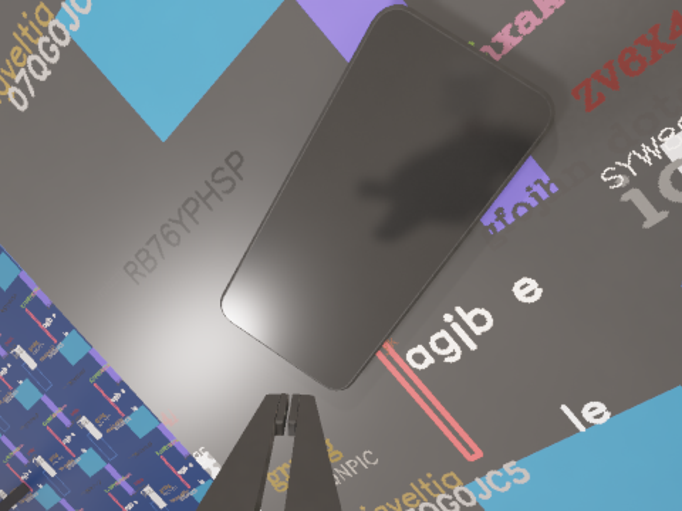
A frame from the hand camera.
At what distance from the camera does the spot at column 158, row 0 appear? Measure in inches. Number only.
=> 7.7
I'd like to know the distance between the spot at column 360, row 308 and the phone at column 382, row 193. Measure in inches. Number only.
=> 2.0
The spot at column 44, row 494 vs the phone at column 382, row 193: is the first one nearer the camera? True or false?
=> false
How far is the spot at column 608, row 249 away from the spot at column 44, row 494? Measure in inches. Number only.
=> 81.9
What is the distance between the camera and the spot at column 455, row 98? Measure in inches. Number only.
=> 6.9
What distance separates the spot at column 360, row 308 from the camera? Measure in inches. Number only.
=> 8.2
How far from the spot at column 158, row 0 is the spot at column 455, row 98? Measure in inches. Number only.
=> 5.1
